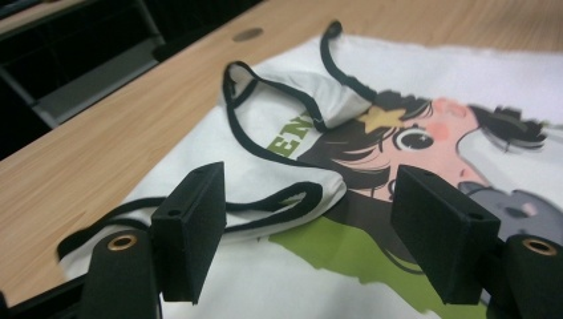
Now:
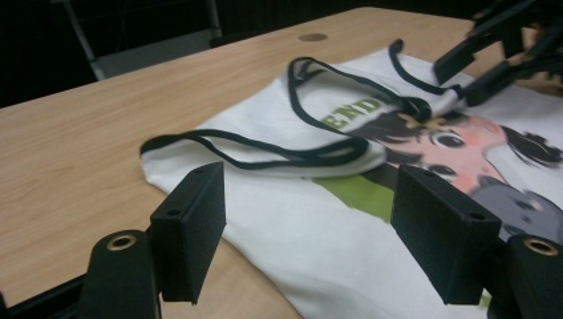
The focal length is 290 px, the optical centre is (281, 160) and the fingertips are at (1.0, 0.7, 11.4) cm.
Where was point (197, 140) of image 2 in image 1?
[121, 223]
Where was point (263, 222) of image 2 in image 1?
out of view
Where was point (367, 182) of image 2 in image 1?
[332, 225]
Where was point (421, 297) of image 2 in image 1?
out of view
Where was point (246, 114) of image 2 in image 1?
[182, 162]
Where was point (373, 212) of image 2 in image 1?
[345, 269]
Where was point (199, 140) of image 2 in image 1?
[124, 222]
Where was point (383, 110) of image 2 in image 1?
[334, 116]
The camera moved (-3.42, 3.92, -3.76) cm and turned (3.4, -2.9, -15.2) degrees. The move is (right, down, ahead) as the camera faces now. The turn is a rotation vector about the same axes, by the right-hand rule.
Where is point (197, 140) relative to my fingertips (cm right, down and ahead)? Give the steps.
Same point in image 1: (121, 223)
Lens distortion: small
Without the rotation = (121, 223) rotated by (-3.4, 2.9, 15.2) degrees = (125, 197)
Disparity in x = 125 - 197 = -72 px
Pixels from centre = 125 - 281 = -156 px
Depth = (focal length * move right - pixels from centre * move ahead) / disparity = (290 * (-3.42) - (-156) * (-3.76)) / (-72) = (-991.8 - 586.56) / (-72) = -1578.36 / (-72) = 21.9 cm
Right of the camera = (x - centre x) * depth / focal length = (197 - 281) * 21.9 / 290 = -6.3 cm
Down from the camera = (y - centre y) * depth / focal length = (140 - 160) * 21.9 / 290 = -1.5 cm
Offset = (right, down, depth) - fingertips = (-6.3, -1.5, 21.9) - (1.0, 0.7, 11.4) = (-7.3, -2.2, 10.5) cm
Is that point where the fingertips would close? no
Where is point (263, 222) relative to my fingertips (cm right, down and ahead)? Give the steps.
Same point in image 1: out of view, so can't triangulate
Estimated depth ~ 17.7 cm
Right of the camera = (x - centre x) * depth / focal length = (263 - 281) * 17.7 / 290 = -1.1 cm
Down from the camera = (y - centre y) * depth / focal length = (222 - 160) * 17.7 / 290 = 3.8 cm
Offset = (right, down, depth) - fingertips = (-1.1, 3.8, 17.7) - (1.0, 0.7, 11.4) = (-2.1, 3.1, 6.3) cm
Is that point where the fingertips would close? no
